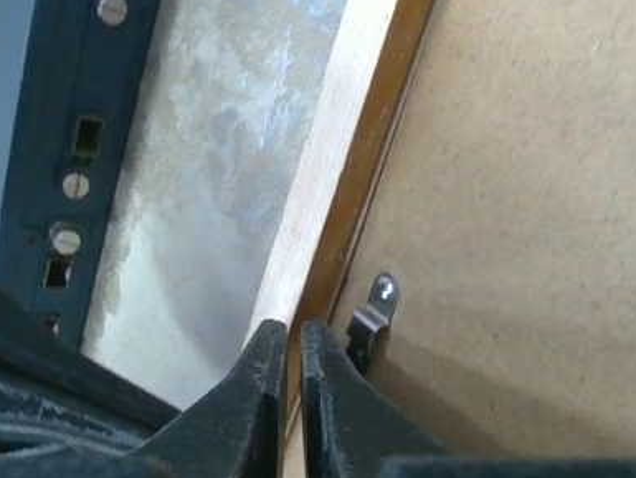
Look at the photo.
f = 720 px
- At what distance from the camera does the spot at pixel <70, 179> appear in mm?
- 271 millimetres
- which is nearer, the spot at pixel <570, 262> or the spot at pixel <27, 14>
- the spot at pixel <570, 262>
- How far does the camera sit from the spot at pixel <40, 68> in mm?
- 251 millimetres
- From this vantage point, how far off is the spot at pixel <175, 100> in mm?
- 248 millimetres
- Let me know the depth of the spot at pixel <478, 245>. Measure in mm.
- 124 millimetres
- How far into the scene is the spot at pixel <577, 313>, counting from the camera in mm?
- 108 millimetres
